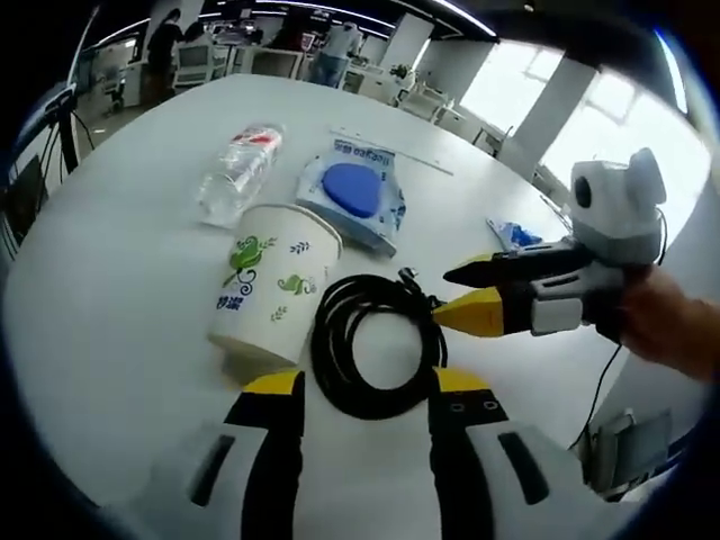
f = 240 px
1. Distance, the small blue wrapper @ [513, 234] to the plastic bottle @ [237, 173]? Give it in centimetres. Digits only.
41.2
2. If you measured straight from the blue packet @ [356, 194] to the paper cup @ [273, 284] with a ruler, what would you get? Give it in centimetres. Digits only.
18.7
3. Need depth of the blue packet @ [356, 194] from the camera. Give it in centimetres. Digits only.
26.6
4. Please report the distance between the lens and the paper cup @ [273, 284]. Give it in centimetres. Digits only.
10.8
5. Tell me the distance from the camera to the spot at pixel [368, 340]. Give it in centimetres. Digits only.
17.0
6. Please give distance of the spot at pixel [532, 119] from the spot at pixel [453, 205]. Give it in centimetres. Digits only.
311.2
